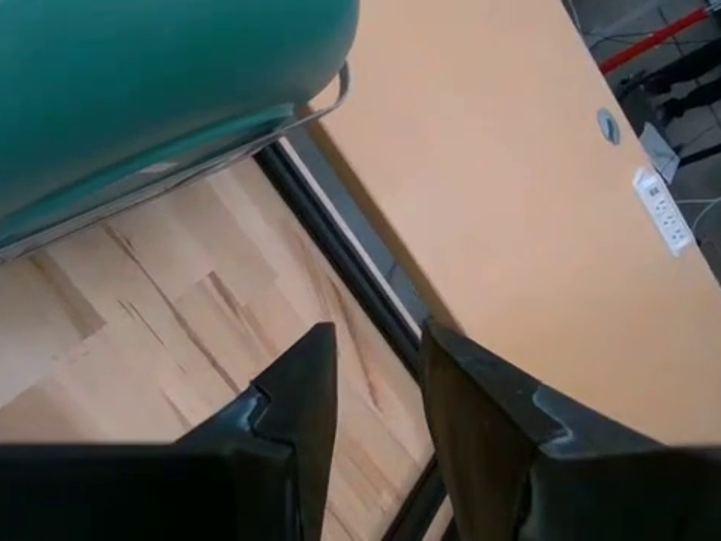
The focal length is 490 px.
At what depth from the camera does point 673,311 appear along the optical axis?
924mm

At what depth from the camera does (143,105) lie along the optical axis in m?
0.13

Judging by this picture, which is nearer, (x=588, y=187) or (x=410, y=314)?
(x=410, y=314)

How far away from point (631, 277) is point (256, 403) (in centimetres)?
90.7

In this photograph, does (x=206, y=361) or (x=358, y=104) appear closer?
(x=206, y=361)

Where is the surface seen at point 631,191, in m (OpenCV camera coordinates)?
(0.500, -0.146, 0.924)

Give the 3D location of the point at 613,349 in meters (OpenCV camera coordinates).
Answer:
(0.378, 0.118, 0.748)

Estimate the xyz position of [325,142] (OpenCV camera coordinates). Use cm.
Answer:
(-3.6, -12.9, 48.6)

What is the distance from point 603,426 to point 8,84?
0.14 m

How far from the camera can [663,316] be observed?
0.89 meters

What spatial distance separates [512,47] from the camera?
762mm

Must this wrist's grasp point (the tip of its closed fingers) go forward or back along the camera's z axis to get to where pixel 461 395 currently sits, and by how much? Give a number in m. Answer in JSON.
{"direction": "back", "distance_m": 0.028}

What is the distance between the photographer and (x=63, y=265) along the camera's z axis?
31.0 centimetres

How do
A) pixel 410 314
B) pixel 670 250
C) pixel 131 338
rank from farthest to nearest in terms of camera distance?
1. pixel 670 250
2. pixel 410 314
3. pixel 131 338

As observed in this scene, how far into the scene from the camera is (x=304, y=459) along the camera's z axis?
0.231ft

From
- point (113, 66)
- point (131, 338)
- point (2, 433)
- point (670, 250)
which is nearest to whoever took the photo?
point (113, 66)

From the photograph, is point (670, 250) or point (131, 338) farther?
point (670, 250)

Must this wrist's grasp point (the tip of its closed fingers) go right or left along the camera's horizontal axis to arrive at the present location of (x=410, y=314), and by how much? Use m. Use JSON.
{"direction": "right", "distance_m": 0.046}

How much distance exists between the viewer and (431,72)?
61.4 centimetres

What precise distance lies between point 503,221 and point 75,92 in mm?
584

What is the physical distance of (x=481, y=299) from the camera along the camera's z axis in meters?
0.57

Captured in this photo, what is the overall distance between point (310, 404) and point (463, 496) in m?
0.03

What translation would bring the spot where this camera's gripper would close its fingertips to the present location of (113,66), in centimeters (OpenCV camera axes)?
(-6.5, -6.9, 0.6)

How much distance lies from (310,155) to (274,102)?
289 mm

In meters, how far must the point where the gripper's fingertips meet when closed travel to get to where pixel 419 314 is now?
0.42

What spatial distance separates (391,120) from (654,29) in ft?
8.66

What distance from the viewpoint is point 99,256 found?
32.5cm
